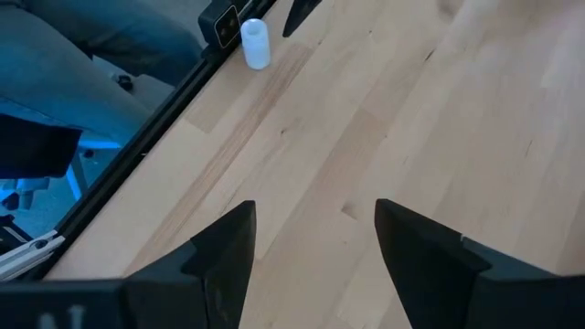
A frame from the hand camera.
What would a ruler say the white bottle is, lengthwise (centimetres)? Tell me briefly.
It's 6.5 centimetres long.
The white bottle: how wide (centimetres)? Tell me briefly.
Something like 3.3 centimetres.
